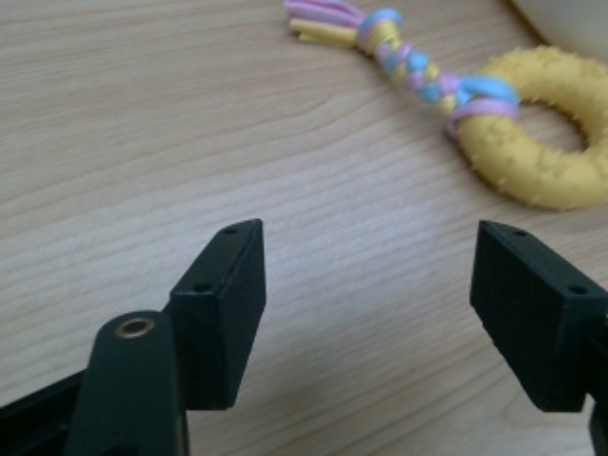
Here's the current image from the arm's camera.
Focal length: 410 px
Assess if pixel (386, 386) is at a larger distance from the camera than pixel (139, 177). Return a boolean.
False

Assess if pixel (171, 240) is at a larger distance from the camera than pixel (468, 415). Return a boolean.
True

Assess if pixel (306, 335) is at a larger distance from the camera than pixel (94, 392). Return a boolean.
True

What depth would a depth sensor at the camera report for pixel (386, 213)?
148 millimetres

